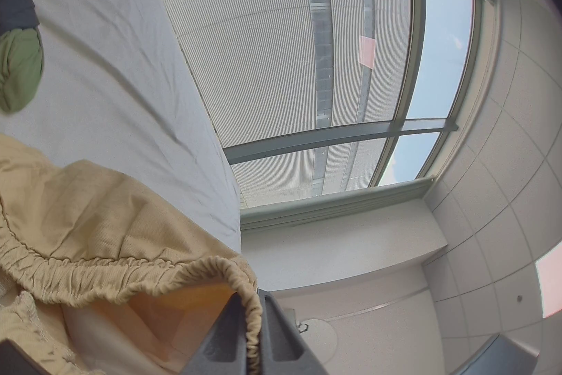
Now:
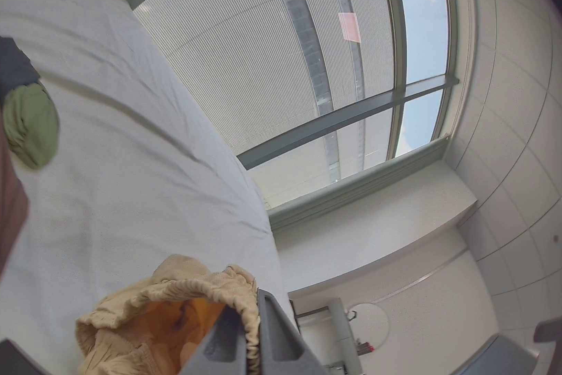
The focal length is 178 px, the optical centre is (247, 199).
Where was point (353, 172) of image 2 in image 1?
[335, 190]
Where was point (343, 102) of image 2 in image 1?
[341, 121]
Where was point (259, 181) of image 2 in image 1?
[240, 178]
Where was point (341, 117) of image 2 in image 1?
[335, 134]
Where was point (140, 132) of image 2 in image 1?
[124, 100]
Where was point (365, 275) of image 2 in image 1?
[323, 292]
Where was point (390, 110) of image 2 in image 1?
[384, 140]
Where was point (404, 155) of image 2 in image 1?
[387, 186]
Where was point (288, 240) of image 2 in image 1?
[253, 243]
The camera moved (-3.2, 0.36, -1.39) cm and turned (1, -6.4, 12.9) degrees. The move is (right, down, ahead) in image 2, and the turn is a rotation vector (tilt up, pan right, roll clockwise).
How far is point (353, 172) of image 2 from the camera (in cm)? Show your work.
Match in image 1: (335, 190)
Lens distortion: too large to triangulate
Depth ≈ 187.1 cm
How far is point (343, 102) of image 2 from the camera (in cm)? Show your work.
Match in image 1: (341, 121)
Lens distortion: too large to triangulate
Depth ≈ 129.7 cm
